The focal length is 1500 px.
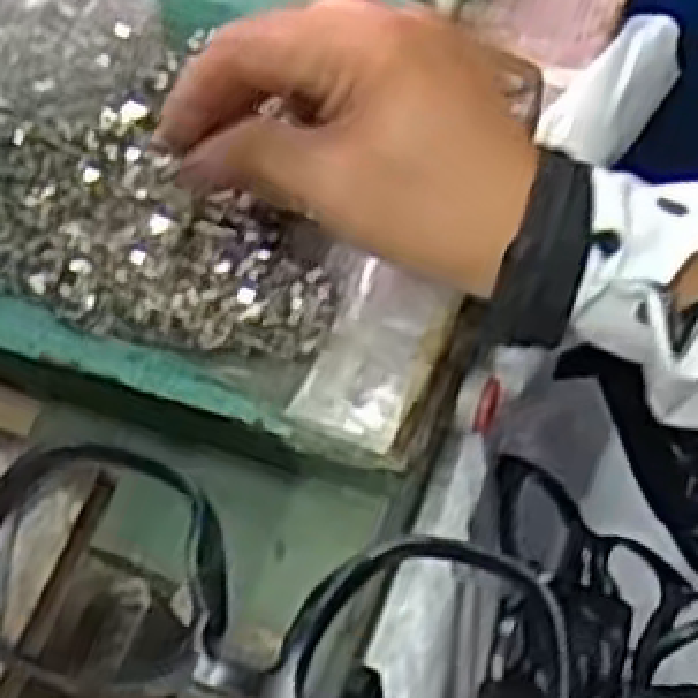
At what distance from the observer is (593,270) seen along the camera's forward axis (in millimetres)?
403

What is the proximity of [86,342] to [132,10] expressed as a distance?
0.381 ft

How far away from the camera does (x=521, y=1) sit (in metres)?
0.588

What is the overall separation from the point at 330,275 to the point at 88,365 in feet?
0.258

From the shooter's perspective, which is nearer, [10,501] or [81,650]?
[10,501]

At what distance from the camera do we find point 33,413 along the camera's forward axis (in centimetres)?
48.8

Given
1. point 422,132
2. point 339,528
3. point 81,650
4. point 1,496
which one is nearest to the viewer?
point 1,496

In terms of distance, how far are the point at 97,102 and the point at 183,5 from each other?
0.049 m

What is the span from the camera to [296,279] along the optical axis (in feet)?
1.553

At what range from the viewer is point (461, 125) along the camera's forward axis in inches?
15.90

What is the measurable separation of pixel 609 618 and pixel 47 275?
0.254 m

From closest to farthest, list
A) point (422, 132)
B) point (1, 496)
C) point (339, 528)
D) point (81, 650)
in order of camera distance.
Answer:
point (1, 496), point (81, 650), point (422, 132), point (339, 528)

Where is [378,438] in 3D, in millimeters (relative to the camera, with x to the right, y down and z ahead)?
(9, 26, 432)

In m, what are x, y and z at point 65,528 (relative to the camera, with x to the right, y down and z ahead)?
(-0.057, 0.036, 0.312)

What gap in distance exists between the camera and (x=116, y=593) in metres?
0.367

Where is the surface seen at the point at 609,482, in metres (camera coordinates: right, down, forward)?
(0.149, 0.077, 0.852)

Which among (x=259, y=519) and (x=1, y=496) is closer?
(x=1, y=496)

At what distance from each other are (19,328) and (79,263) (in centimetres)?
2.7

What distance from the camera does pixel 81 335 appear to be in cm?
45.8

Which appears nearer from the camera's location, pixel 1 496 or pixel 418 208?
pixel 1 496

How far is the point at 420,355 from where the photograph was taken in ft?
1.452

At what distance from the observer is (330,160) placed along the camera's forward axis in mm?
407

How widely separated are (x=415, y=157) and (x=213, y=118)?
6.4 centimetres
